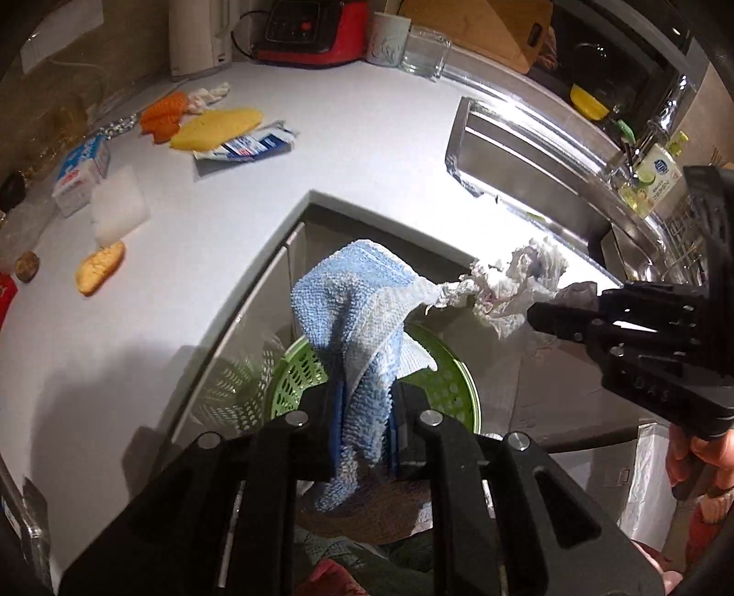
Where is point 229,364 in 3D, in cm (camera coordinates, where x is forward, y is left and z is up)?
(23.1, 12.0, -5.9)

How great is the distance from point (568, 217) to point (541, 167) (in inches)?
6.47

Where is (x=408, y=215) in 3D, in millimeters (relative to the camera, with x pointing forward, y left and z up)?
(236, -40, 73)

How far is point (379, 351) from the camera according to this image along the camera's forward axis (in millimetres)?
101

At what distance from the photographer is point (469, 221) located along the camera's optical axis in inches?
9.77

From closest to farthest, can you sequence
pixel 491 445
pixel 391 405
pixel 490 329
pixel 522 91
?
pixel 491 445
pixel 391 405
pixel 490 329
pixel 522 91

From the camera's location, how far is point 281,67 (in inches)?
16.20

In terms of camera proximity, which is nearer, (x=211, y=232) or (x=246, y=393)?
(x=211, y=232)

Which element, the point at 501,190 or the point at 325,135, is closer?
the point at 325,135

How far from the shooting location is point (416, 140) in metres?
0.307

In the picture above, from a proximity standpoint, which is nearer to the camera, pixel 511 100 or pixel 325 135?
pixel 325 135

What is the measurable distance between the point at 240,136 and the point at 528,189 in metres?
0.638

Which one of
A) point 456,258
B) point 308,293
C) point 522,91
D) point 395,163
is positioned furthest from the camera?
point 522,91

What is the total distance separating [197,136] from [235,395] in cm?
28.8

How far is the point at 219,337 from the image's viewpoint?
0.207 metres

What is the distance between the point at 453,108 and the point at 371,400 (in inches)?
19.99

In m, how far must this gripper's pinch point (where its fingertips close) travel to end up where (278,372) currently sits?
0.197

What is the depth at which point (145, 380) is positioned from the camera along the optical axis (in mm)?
136

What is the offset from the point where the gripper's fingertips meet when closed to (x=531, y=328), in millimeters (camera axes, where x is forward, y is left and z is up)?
(21, -105, 17)

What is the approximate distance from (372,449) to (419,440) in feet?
0.060

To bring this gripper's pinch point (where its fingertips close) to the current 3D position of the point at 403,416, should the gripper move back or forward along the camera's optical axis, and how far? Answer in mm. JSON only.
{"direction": "back", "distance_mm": 51}

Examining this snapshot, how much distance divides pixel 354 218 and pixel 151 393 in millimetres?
220

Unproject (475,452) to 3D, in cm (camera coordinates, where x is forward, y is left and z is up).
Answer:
(6.3, -3.0, -4.1)

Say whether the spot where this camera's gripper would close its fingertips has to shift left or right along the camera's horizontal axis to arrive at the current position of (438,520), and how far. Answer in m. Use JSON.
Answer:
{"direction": "right", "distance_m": 0.017}

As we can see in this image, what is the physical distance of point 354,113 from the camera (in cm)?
32.2

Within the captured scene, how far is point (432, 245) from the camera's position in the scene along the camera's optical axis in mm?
236

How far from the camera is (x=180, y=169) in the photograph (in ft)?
0.746
